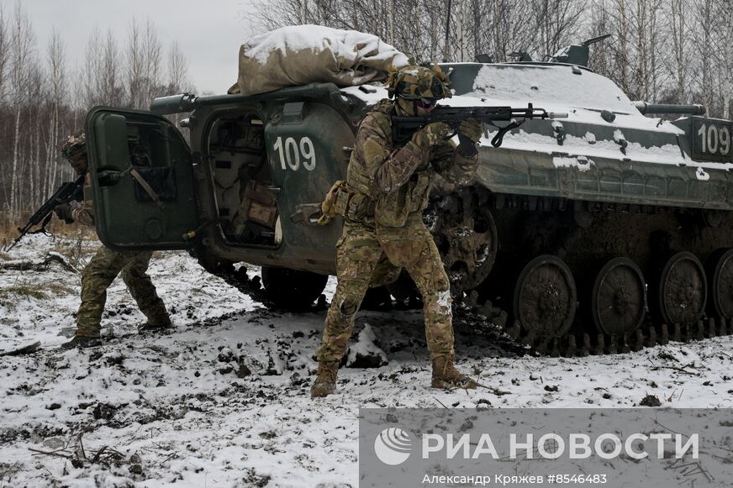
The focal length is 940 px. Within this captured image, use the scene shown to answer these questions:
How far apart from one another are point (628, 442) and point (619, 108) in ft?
14.3

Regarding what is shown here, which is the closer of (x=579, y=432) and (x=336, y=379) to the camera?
(x=579, y=432)

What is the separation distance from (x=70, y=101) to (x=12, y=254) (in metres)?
30.4

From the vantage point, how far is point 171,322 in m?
8.45

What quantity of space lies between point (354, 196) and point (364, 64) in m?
1.63

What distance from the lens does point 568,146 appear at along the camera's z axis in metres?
6.95

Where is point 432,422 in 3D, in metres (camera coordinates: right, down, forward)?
(0.33, 0.89, 4.74)

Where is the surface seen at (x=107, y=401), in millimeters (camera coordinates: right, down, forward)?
(-1570, 955, 5723)

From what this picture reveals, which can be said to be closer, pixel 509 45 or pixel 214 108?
pixel 214 108

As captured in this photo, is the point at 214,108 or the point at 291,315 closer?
the point at 214,108

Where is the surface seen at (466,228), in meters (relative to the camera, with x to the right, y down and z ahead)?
(0.66, -0.10, 6.28)

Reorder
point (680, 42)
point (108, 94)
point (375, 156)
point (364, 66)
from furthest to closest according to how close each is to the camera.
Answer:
point (108, 94) → point (680, 42) → point (364, 66) → point (375, 156)

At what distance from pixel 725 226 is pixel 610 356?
2.55 metres

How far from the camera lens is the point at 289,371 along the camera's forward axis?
6706 mm

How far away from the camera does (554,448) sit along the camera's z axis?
441 centimetres

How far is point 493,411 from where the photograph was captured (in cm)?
491

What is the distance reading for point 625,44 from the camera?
23.6 m

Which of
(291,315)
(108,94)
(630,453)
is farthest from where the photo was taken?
(108,94)

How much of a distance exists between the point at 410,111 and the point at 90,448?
258 cm

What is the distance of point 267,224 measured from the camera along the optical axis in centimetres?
777

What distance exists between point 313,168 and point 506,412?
241cm

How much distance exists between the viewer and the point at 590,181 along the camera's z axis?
689 cm

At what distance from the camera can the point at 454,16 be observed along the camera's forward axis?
17189 millimetres
